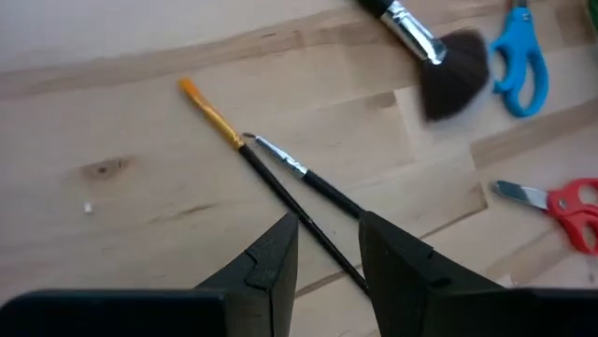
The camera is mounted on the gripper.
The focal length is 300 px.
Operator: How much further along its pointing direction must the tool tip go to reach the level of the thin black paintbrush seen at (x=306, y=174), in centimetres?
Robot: Approximately 5 cm.
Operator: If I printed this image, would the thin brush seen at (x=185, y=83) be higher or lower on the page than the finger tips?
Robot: The thin brush seen at (x=185, y=83) is higher in the image.
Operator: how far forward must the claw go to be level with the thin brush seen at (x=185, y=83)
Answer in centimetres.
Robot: Roughly 5 cm.
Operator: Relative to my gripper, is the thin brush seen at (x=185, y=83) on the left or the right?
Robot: My answer: left.
